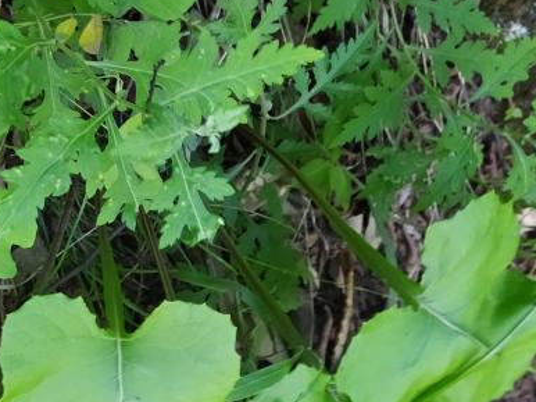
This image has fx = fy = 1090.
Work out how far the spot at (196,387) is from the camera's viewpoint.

The range from the camera to the spot at (196,387) is 61.3 centimeters.

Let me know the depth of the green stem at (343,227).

In this image, the depth of the green stem at (343,227) is roughly 71.0 centimeters.

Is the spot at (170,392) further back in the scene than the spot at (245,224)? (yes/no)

no

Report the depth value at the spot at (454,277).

The spot at (454,277) is at a depth of 68.3 centimeters.

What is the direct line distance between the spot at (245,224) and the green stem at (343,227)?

The actual distance between the spot at (245,224) and the green stem at (343,227) is close to 9.6 centimeters.

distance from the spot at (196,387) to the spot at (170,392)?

The estimated distance from the spot at (170,392) to the spot at (196,387) is 1.5 centimeters.

